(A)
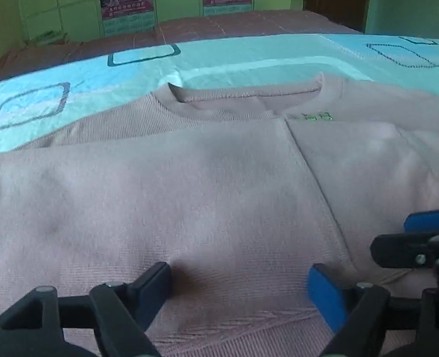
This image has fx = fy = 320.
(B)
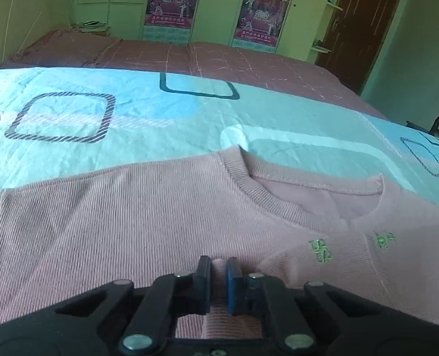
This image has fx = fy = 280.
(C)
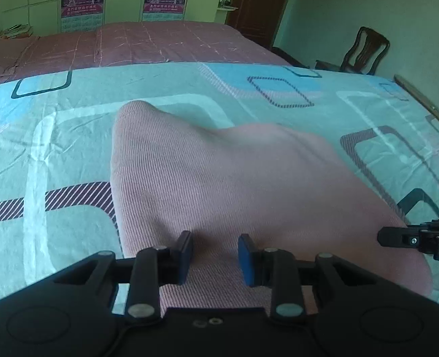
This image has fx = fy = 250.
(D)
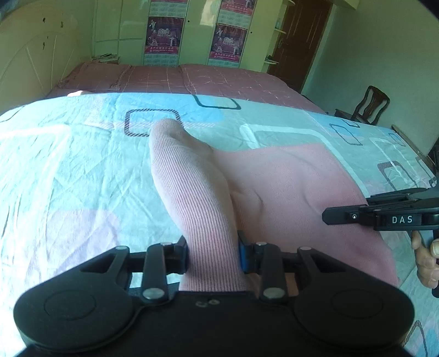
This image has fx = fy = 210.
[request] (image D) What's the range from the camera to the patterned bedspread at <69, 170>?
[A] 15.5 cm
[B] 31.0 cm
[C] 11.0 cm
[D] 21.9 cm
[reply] [D]
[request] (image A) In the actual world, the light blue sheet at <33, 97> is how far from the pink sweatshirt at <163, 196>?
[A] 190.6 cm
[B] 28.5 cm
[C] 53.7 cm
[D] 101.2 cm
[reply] [B]
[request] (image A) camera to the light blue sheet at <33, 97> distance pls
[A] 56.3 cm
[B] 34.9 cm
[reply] [B]
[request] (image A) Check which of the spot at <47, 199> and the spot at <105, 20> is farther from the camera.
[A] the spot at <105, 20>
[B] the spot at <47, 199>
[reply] [A]
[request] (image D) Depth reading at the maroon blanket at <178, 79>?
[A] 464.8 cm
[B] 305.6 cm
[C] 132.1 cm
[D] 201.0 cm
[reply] [C]
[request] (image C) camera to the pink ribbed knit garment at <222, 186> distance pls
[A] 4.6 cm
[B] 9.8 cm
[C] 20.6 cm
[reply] [C]
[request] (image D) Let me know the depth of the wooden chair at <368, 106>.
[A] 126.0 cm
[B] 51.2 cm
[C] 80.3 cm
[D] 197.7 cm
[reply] [D]
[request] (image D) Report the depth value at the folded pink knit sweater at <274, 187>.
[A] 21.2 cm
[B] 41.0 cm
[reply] [A]
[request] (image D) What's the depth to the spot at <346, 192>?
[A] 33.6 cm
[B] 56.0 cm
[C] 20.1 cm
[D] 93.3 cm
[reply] [C]
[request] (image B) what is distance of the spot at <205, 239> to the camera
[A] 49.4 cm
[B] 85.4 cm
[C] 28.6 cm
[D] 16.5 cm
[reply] [D]
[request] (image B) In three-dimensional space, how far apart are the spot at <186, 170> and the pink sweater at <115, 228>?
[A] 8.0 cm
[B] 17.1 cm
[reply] [A]
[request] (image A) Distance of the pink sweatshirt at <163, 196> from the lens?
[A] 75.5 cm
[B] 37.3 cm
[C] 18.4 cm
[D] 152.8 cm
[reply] [C]
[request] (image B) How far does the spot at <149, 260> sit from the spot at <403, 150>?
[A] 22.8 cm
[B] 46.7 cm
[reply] [B]
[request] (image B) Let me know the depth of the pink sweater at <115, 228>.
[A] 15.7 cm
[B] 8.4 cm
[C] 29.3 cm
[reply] [A]
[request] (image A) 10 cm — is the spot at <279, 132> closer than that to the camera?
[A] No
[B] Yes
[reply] [A]
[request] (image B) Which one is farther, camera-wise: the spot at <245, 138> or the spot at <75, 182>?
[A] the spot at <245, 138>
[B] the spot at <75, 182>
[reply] [A]
